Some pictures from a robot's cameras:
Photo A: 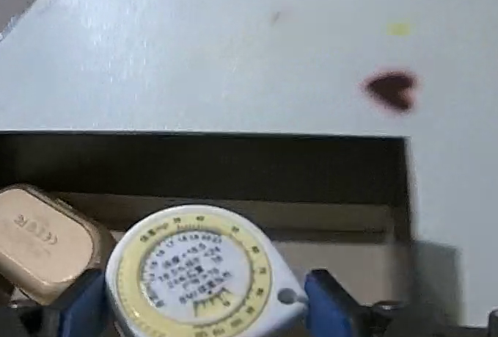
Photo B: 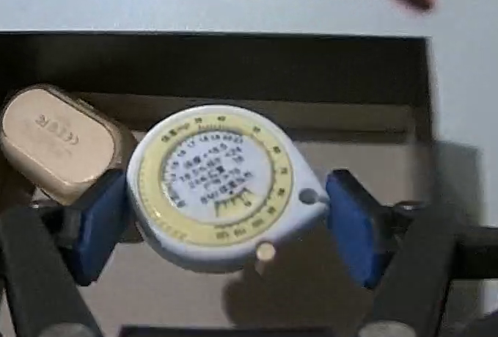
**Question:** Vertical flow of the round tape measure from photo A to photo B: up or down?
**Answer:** up

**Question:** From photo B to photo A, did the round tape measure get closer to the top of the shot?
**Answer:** no

